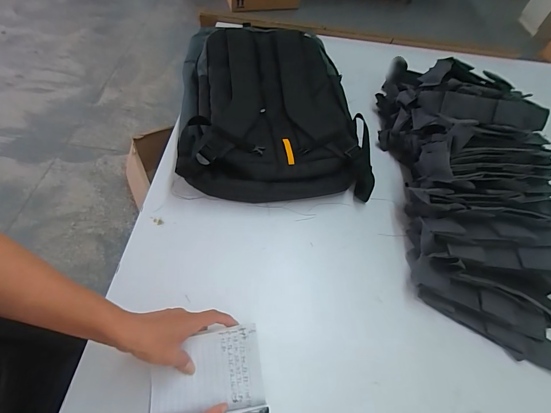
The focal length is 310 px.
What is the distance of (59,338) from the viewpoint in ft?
1.45

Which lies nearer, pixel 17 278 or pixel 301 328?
pixel 17 278

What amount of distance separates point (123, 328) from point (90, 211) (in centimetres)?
136.4

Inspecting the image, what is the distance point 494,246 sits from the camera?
0.49 meters

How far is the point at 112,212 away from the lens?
1.48 m

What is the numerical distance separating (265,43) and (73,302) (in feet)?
2.17

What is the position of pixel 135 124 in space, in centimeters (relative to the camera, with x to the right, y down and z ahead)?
(-87.6, -51.4, 187.3)

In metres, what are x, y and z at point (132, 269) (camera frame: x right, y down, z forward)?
(-0.225, 0.099, 0.482)

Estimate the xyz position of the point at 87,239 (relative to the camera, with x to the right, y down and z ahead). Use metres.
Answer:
(-0.854, 0.149, 1.371)

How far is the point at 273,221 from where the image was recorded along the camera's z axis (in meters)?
0.56

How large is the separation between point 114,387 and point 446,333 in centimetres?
46.8

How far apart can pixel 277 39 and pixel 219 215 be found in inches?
18.37

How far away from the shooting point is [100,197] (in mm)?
1519

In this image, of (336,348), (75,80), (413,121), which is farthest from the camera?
(75,80)

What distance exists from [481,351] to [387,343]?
0.13 m

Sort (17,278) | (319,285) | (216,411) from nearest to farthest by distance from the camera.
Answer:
(17,278) → (216,411) → (319,285)

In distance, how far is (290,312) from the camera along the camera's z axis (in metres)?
0.49

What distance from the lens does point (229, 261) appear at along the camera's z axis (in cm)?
51.9

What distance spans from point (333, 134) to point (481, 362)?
0.41 meters

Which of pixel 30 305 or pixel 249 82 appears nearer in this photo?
pixel 30 305

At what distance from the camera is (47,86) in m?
2.21

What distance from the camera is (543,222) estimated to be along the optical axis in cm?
50.5

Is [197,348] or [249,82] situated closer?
[197,348]
